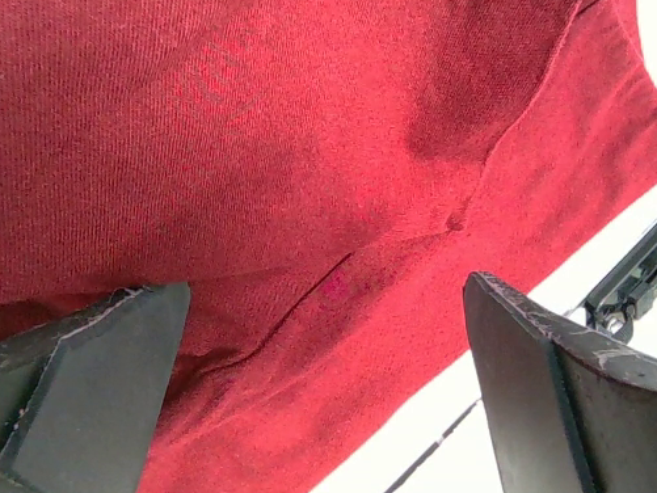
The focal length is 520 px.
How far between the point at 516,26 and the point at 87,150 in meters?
0.12

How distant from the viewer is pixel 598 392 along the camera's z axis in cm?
7.0

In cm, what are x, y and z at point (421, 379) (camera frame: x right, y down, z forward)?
(4.2, 5.9, 23.2)

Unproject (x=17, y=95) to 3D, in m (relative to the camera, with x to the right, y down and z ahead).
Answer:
(-0.058, -0.029, 0.096)

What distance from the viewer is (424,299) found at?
0.21 meters

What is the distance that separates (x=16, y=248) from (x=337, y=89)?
3.29 inches

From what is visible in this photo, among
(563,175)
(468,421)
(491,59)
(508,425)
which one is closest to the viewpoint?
(508,425)

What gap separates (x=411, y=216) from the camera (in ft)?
0.56

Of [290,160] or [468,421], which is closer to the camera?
[290,160]

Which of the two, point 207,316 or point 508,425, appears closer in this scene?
point 508,425

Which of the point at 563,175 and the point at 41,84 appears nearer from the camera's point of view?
the point at 41,84

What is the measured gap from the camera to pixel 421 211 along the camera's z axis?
0.17 m

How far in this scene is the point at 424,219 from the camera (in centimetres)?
17.8

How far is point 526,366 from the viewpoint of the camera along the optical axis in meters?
0.10

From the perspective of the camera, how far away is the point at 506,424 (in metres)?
0.11

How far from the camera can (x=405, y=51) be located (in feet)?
0.47

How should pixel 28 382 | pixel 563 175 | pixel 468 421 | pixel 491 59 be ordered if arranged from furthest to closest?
pixel 468 421, pixel 563 175, pixel 491 59, pixel 28 382

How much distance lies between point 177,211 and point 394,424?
18.3 cm

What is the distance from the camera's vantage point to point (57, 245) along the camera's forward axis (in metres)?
0.11

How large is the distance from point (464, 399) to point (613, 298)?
135 mm

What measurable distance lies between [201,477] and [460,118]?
15.4cm

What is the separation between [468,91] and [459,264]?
83 mm

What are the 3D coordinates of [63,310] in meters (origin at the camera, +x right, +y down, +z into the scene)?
(-0.063, 0.015, 0.124)
